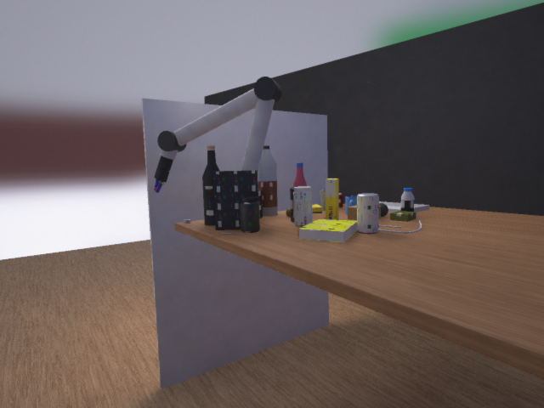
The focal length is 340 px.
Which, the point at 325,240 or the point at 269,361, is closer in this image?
the point at 325,240

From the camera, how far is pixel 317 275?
2.210 ft

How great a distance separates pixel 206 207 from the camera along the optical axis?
1.283 meters

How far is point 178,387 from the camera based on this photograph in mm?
1746

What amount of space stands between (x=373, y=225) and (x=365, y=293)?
1.653 feet

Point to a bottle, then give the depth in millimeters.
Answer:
(268, 183), 1480 millimeters

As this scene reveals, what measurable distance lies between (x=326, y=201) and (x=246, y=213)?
1.033 feet

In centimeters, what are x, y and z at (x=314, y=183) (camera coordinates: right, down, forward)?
(28.2, -13.7, 222.6)

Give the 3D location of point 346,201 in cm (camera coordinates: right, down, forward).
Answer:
(32.3, -1.3, 147.1)

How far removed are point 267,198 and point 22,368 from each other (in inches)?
70.06

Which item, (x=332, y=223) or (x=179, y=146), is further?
(x=179, y=146)

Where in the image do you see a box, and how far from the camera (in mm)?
[232,195], 1171 mm

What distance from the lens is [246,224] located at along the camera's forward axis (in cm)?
111.3

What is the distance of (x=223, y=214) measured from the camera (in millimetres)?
1178

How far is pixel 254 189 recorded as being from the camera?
1.169 m

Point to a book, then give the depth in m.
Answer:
(328, 230), 0.958 m

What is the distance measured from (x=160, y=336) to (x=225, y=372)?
0.431 meters

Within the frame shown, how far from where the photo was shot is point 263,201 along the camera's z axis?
4.892 feet

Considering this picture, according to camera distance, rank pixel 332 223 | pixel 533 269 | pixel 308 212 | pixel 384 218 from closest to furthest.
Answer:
pixel 533 269 < pixel 332 223 < pixel 308 212 < pixel 384 218

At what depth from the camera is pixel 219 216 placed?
117.8 centimetres
